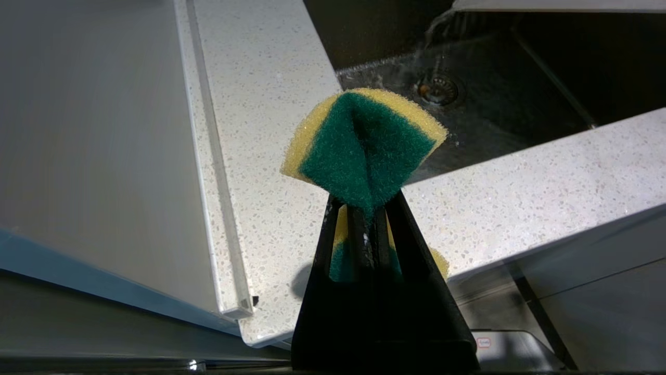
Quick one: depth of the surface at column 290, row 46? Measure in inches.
18.1
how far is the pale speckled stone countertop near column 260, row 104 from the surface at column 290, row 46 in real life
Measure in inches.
4.4
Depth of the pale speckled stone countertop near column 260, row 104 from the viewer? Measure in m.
0.407
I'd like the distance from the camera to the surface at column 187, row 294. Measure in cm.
20.9
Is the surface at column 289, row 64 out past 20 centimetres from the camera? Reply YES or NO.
YES
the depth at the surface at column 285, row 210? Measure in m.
0.339
